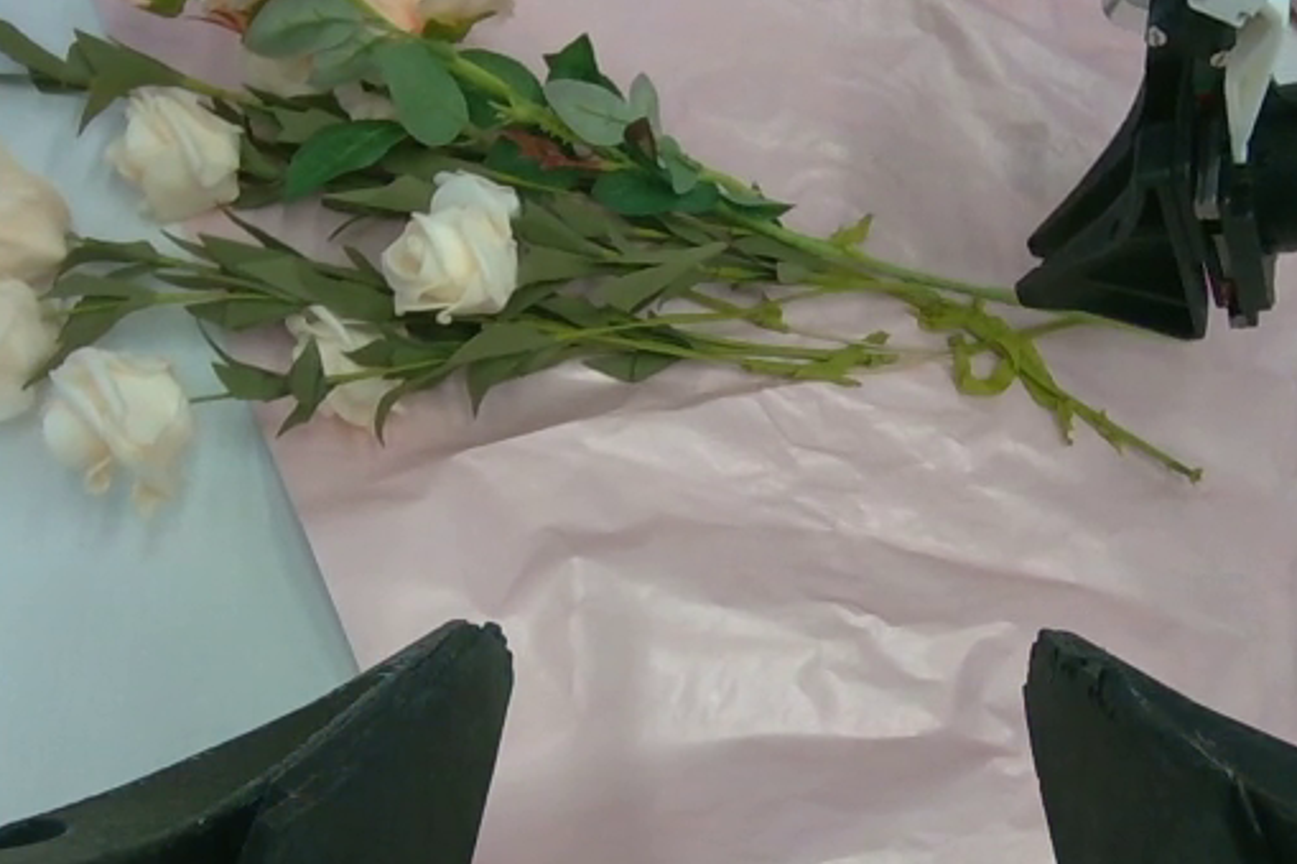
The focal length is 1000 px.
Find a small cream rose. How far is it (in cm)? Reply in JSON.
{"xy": [179, 146], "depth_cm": 34.8}
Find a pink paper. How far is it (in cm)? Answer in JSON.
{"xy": [768, 852], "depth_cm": 33.2}
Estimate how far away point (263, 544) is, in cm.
33.5
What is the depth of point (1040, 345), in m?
0.465
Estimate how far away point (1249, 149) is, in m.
0.323
